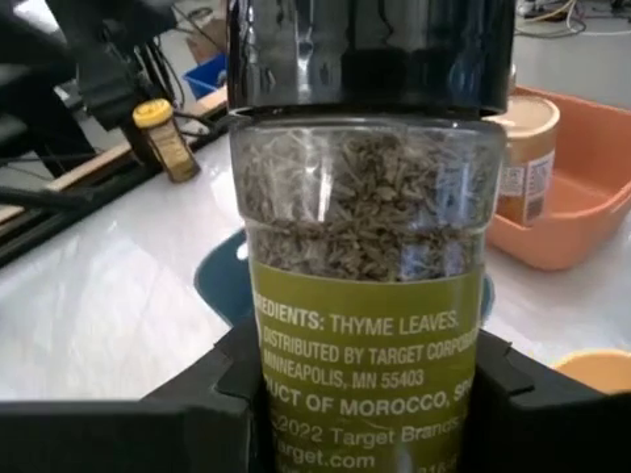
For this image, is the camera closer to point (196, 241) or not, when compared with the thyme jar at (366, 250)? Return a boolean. False
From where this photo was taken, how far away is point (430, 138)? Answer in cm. Depth: 5.6 cm.
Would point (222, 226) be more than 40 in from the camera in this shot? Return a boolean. False
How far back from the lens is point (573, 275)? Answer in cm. Approximately 35.7 cm.
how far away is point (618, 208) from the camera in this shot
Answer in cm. It's about 31.3 cm away.
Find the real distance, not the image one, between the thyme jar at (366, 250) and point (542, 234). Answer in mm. Close to 316 mm.
